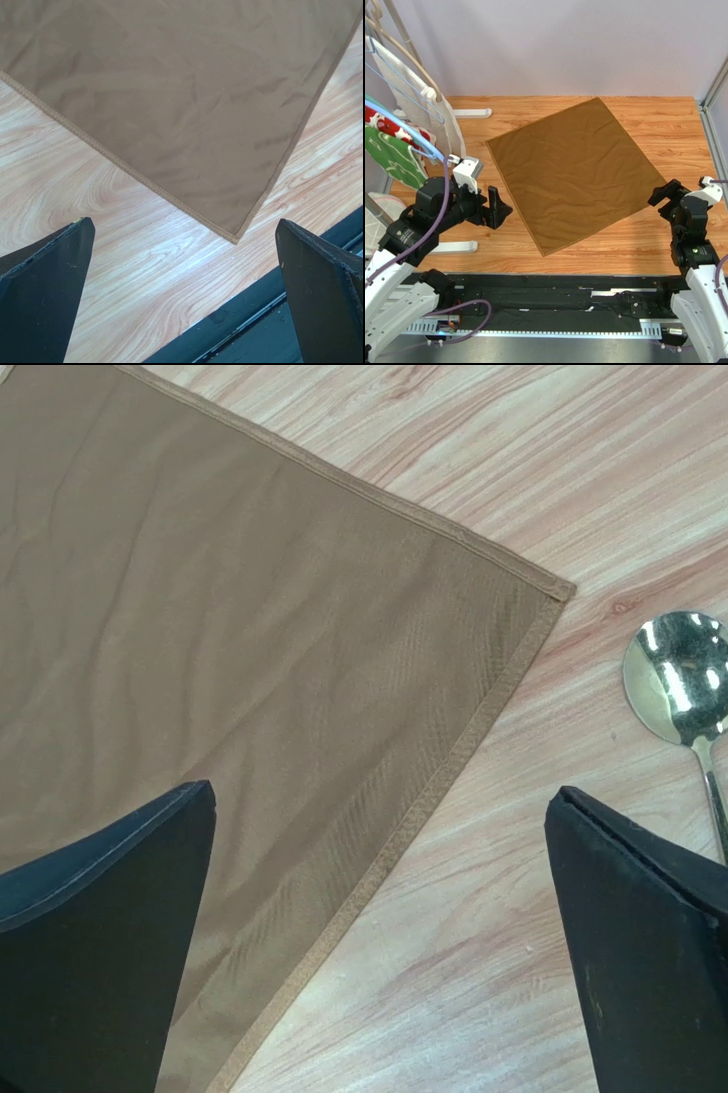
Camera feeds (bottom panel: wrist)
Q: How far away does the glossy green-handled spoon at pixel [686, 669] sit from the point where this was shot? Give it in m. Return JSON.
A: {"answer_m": 0.234}
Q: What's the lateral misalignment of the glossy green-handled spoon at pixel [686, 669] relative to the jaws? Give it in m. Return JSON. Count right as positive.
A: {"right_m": 0.111}
